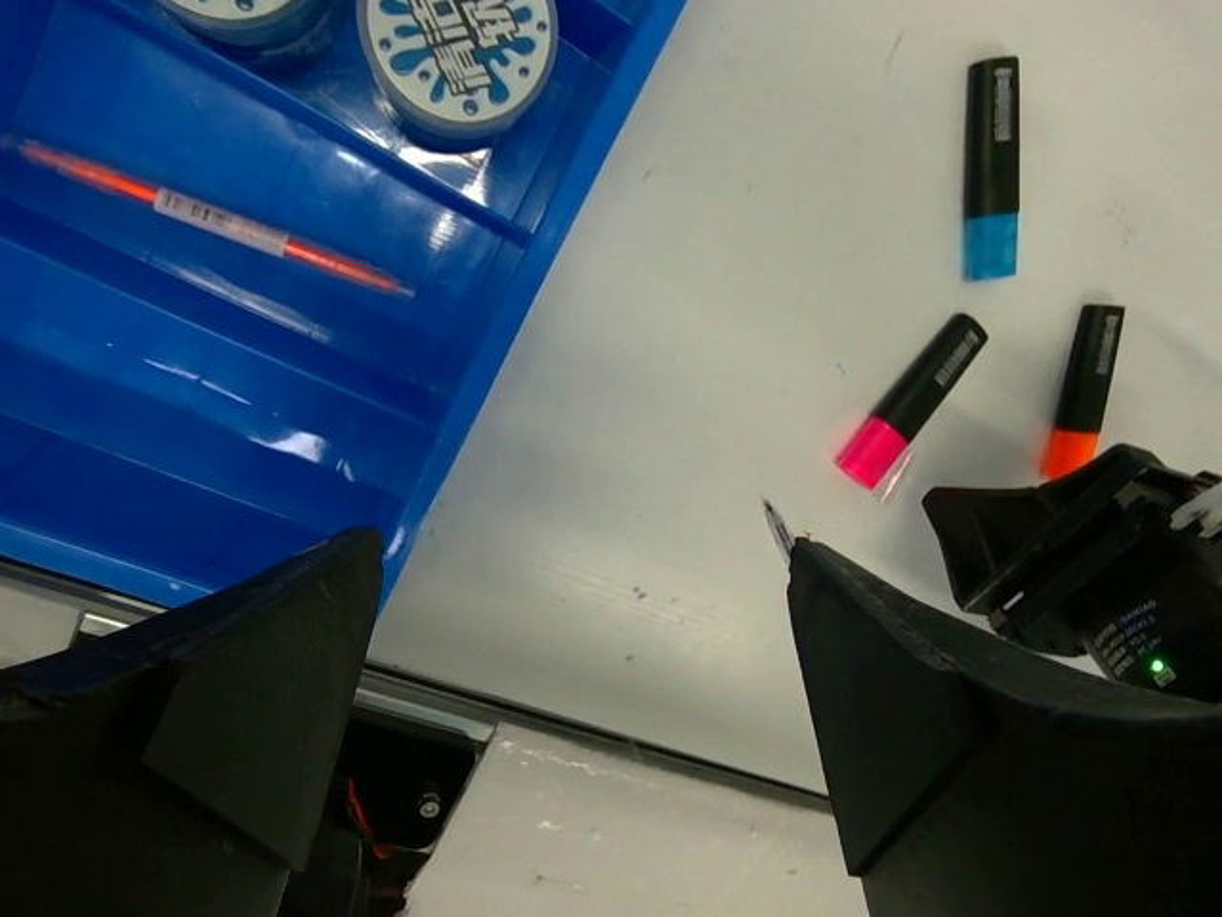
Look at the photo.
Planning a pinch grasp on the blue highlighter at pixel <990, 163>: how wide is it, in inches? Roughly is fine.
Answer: Looks like 1 inch.
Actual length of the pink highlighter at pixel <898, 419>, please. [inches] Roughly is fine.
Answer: 4 inches, roughly.
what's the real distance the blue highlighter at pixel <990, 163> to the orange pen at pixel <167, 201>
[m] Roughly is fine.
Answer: Just about 0.37 metres.
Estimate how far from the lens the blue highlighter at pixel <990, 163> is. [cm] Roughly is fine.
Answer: 37 centimetres from the camera.
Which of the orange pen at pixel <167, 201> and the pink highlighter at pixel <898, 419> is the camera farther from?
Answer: The pink highlighter, by depth.
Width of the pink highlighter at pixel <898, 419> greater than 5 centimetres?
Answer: Nope
